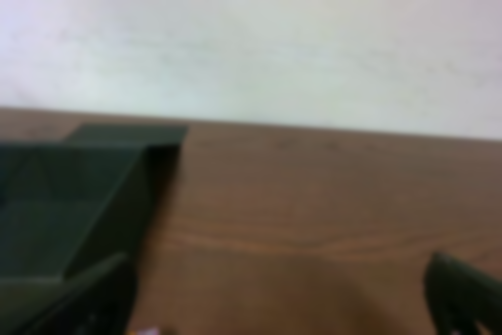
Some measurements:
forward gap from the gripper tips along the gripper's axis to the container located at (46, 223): 206mm
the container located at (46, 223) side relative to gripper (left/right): left
